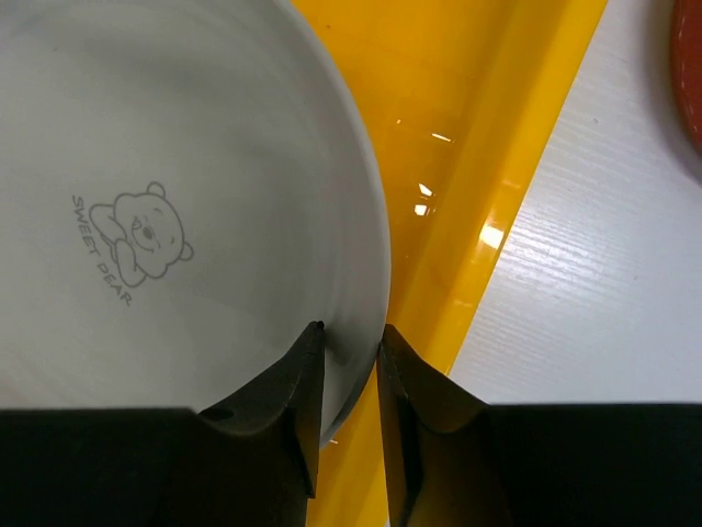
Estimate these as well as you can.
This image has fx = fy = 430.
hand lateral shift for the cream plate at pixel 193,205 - Left by 0.054 metres
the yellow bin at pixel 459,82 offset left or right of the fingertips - Right by 0.049 metres
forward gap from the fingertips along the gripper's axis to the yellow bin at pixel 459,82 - 0.107 metres
